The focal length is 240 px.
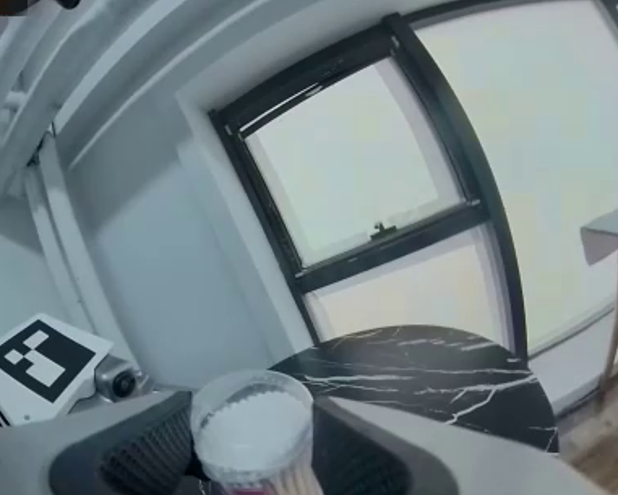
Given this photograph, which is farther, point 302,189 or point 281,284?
point 302,189

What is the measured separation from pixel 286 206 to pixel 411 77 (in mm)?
792

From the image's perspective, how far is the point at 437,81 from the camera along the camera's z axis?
2.948 ft

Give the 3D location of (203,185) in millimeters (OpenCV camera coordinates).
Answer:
(-360, -223, 793)

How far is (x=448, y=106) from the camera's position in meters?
0.906

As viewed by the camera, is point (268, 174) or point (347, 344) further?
point (268, 174)

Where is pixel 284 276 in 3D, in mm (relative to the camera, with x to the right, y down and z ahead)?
(-105, 129, 1071)

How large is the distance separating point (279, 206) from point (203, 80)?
2.047 feet

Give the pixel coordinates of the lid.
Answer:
[255, 429]

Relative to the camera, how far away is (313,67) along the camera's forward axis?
0.970 metres

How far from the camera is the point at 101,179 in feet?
2.819

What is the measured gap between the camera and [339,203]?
1.113m

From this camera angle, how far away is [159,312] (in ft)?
2.937

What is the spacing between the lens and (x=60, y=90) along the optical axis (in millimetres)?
517

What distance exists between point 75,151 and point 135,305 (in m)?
0.865

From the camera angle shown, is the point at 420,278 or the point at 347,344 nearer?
the point at 347,344

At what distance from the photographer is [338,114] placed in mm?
1052

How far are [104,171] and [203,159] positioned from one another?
554 millimetres
